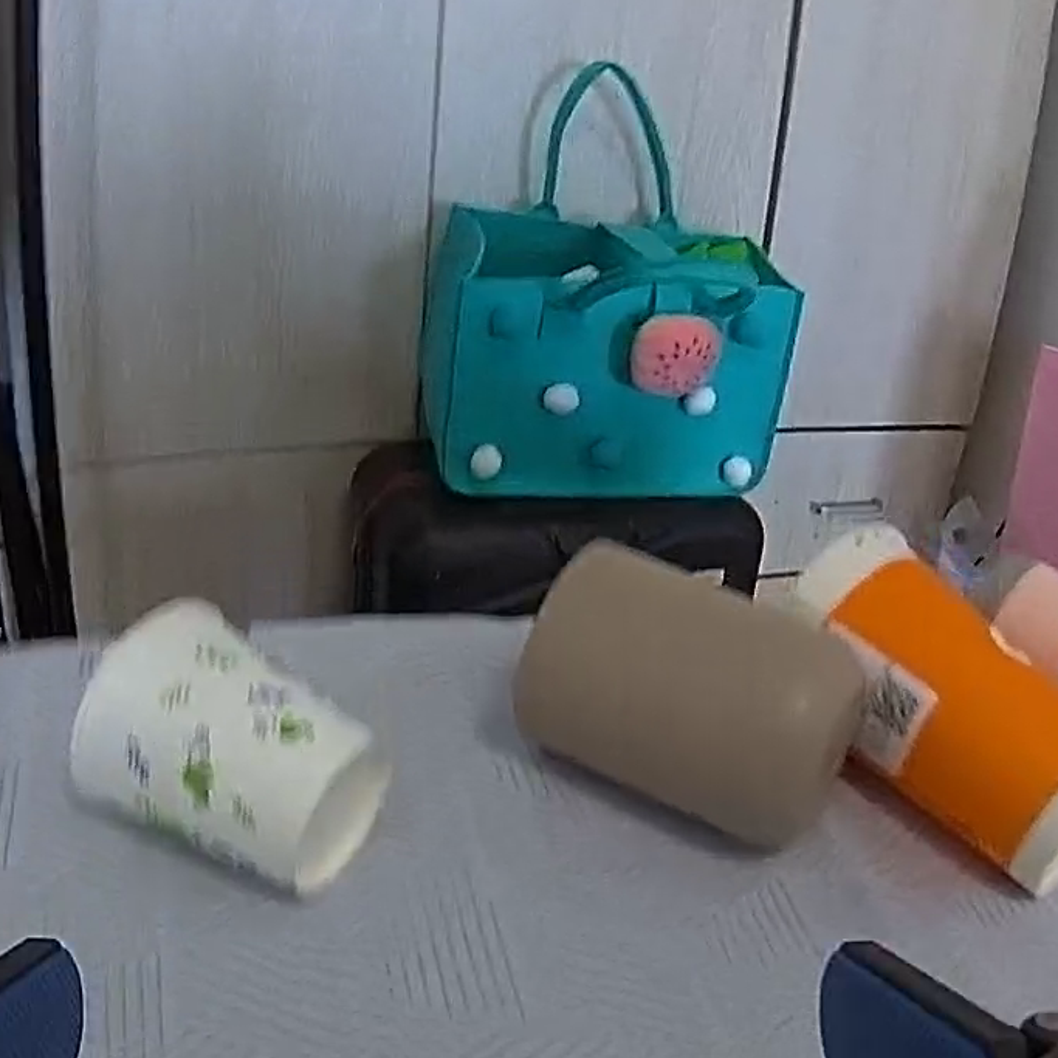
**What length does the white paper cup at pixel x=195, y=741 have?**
~10 cm

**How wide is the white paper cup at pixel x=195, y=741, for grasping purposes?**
~6 cm

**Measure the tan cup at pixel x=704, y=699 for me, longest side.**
~11 cm

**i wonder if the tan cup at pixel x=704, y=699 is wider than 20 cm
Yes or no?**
no

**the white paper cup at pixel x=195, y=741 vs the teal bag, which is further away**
the teal bag

